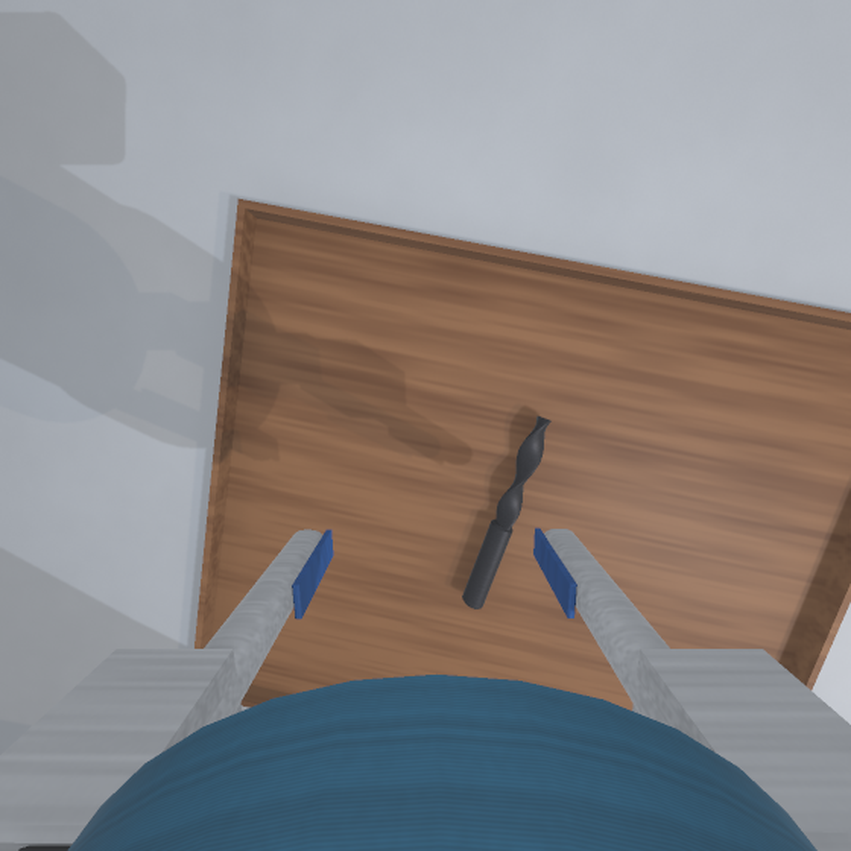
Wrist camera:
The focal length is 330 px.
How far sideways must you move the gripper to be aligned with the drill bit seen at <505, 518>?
1.3 in to the right
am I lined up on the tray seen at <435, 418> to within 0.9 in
No
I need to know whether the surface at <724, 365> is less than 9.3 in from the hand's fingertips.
Yes
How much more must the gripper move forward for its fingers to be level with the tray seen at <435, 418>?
1.8 in
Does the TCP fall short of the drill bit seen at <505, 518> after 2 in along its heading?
No
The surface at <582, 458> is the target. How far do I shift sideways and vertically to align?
2.8 in to the right and 0.7 in up
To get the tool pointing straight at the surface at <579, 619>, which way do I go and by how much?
3.0 in to the right and 2.6 in down
